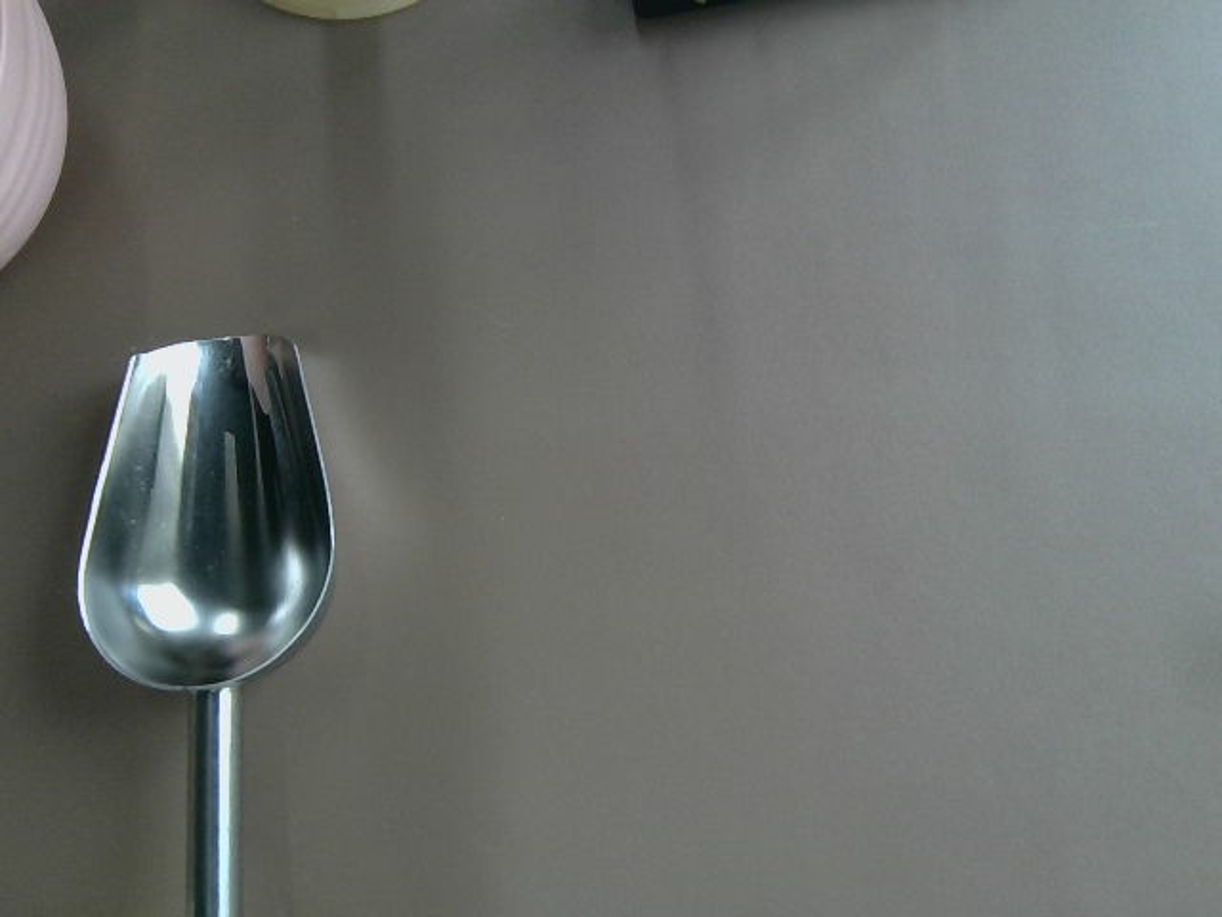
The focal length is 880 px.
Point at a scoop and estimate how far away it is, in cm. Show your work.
Position in the image: (207, 514)
Endpoints: (77, 587), (296, 642)
Size in pixels = sqrt((296 - 77)^2 + (642 - 587)^2) = 226 px
Actual size: about 8.6 cm
Depth = focal length * actual size / size in pixels = 880 * 8.6 / 226 = 33.5 cm
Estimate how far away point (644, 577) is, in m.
0.38
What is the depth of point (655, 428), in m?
0.38
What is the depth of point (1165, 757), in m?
0.37
